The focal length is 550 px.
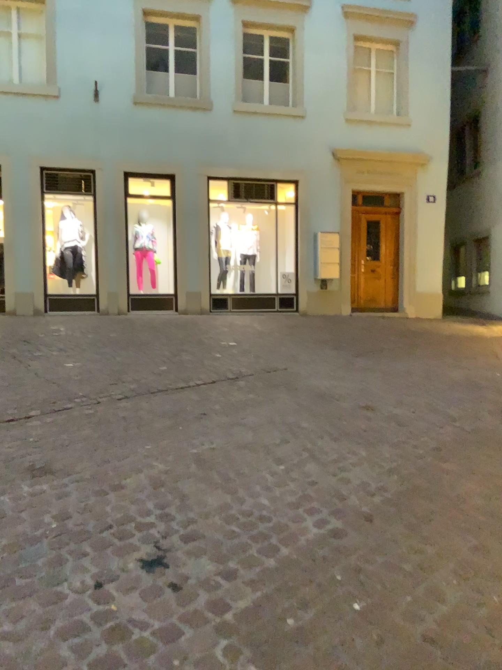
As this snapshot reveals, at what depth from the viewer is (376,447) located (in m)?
3.47

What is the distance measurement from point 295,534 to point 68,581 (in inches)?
37.4

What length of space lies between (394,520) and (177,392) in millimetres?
2381

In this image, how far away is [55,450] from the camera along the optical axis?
3250 mm

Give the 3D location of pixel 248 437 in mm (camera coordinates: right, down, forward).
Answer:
(-10, 709, 3576)

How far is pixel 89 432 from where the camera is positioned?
11.7ft

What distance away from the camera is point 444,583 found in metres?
2.07

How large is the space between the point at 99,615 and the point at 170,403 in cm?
241

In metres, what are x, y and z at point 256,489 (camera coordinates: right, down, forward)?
(0.03, 0.83, 2.83)

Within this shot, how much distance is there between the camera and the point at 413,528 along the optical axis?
2477 millimetres

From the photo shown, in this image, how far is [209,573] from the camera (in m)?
2.11

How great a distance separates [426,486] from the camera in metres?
2.92

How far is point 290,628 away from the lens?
5.95 ft

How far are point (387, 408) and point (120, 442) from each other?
2.08 metres

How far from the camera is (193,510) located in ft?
8.46

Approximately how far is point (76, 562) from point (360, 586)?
109 centimetres

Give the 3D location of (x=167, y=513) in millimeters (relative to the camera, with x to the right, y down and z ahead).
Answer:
(-381, 854, 2543)
